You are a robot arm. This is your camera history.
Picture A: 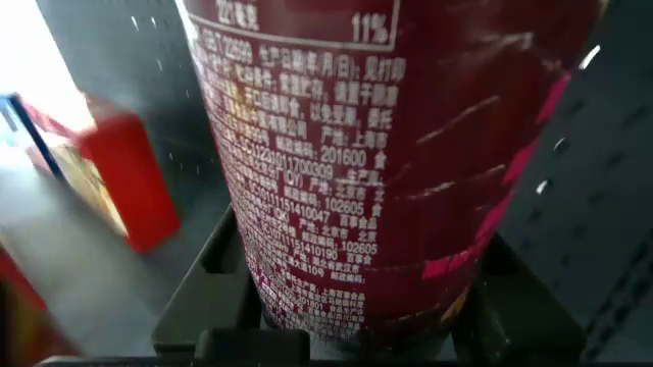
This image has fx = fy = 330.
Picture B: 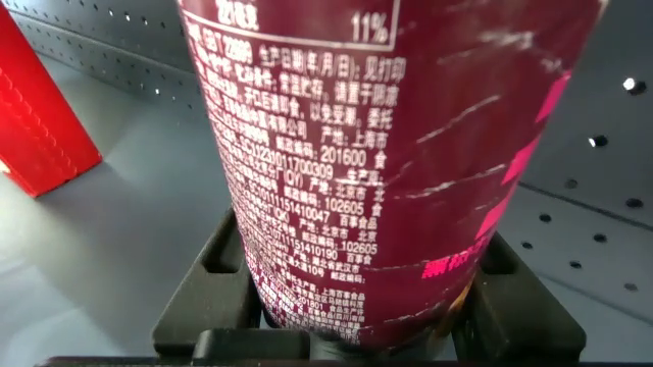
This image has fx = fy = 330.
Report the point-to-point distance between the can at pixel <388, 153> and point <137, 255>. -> 22.5 cm
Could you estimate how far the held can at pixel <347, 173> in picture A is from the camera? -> 5.0 cm
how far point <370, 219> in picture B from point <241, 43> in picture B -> 3.2 cm
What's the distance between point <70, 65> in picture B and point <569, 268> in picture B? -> 55.0 cm
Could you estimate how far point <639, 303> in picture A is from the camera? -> 20.3 cm
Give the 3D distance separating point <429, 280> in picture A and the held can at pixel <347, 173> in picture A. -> 3.1 cm
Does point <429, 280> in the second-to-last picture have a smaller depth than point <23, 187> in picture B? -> yep
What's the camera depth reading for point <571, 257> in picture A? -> 21.7 cm
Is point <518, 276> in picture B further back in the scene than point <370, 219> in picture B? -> yep
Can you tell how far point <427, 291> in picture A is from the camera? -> 6.7 cm
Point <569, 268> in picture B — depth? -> 18.6 cm
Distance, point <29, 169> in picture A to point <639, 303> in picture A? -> 78.2 cm
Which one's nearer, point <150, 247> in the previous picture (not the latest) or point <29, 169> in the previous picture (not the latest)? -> point <150, 247> in the previous picture (not the latest)
